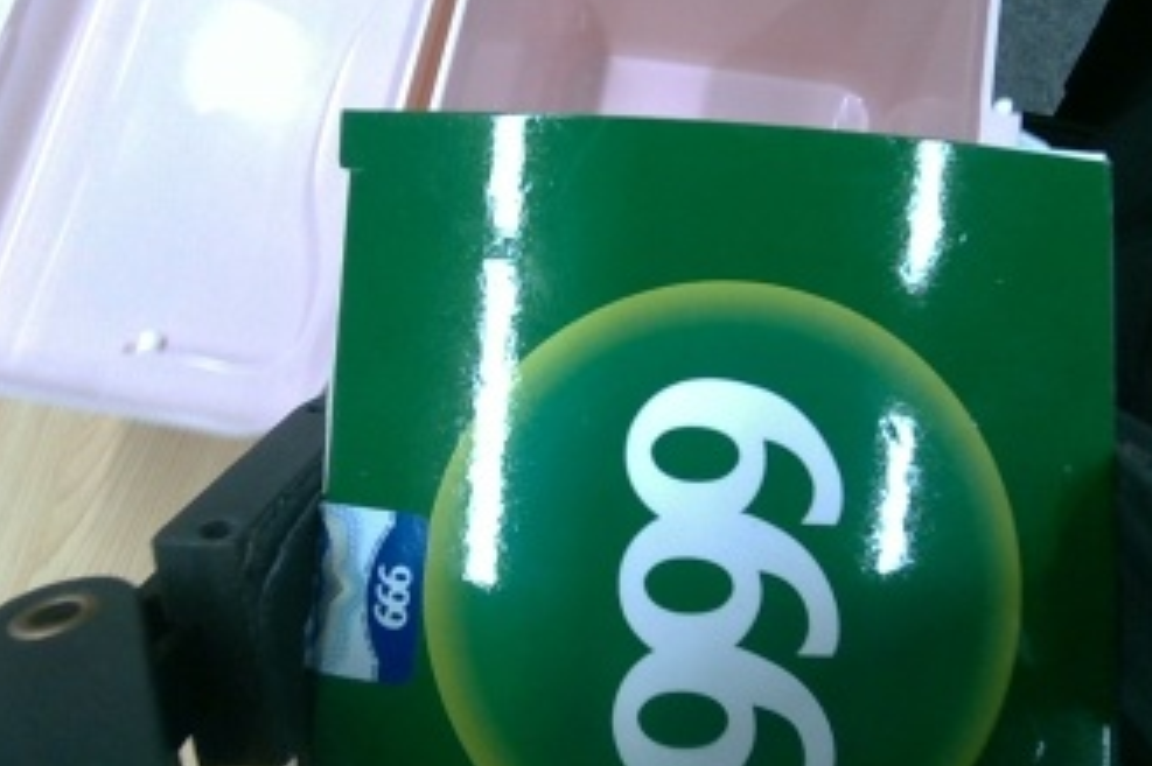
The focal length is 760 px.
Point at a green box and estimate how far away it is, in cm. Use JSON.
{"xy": [719, 568], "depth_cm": 7.2}
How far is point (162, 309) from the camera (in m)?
0.25
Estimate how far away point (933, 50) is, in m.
0.28
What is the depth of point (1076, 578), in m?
0.07
